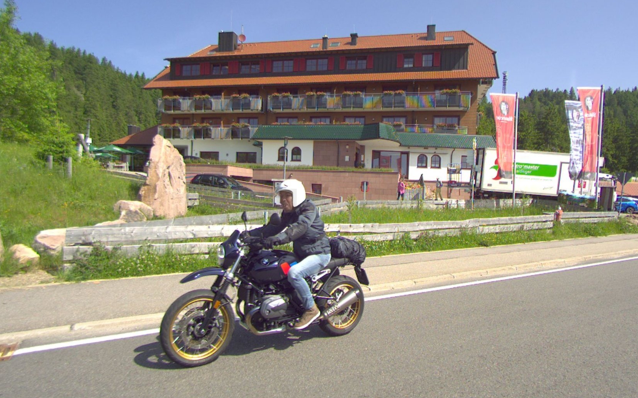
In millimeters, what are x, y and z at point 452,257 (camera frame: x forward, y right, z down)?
(8396, 2946, 1249)

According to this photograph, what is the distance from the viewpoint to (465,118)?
3606 cm

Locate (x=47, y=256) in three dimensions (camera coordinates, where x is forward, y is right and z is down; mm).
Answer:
(6657, -4684, 952)

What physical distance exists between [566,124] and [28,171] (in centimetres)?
2256

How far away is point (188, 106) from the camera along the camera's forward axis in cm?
4138

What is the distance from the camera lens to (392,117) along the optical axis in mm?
37929

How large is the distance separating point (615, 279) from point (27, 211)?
12.0 m

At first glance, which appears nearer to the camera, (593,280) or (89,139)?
(593,280)

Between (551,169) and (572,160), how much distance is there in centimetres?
443

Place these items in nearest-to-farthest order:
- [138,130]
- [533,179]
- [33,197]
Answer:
[33,197] → [533,179] → [138,130]

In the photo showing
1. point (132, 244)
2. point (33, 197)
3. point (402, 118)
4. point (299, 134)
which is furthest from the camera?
point (402, 118)

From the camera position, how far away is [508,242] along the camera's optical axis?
11080 millimetres

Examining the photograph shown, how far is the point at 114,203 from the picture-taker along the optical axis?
9.73 m

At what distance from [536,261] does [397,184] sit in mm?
17617

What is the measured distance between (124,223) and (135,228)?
54 cm

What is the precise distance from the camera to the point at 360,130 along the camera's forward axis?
31559 mm

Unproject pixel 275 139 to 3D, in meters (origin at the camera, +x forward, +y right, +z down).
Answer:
(34.06, -3.90, -5.13)

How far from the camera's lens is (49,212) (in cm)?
824

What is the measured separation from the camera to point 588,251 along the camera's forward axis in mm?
10229

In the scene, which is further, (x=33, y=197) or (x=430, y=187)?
(x=430, y=187)

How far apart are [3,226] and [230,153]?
35.9 metres

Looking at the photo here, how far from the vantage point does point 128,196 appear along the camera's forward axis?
11.2 metres
